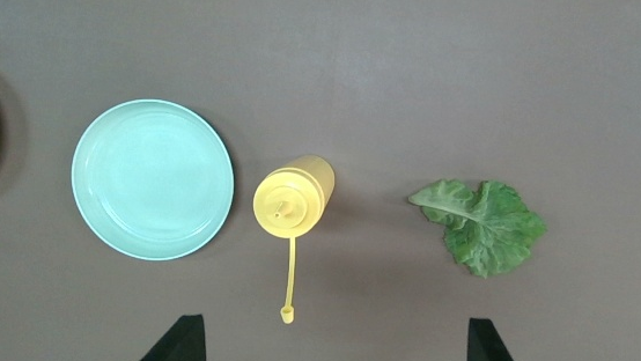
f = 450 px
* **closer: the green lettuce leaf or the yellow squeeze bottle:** The yellow squeeze bottle.
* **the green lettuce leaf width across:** 11.2 centimeters.
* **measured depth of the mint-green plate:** 56.0 centimeters.
